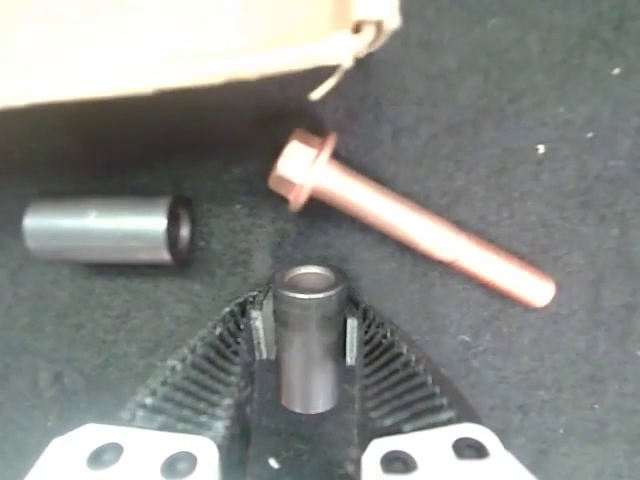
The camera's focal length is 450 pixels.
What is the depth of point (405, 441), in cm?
7.7
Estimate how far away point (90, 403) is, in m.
0.154
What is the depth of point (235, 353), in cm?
10.2
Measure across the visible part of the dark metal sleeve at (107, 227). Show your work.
True span: about 1.8 cm
Edges: (107, 198), (107, 263)
Span in the image = 263 - 198 = 65 px
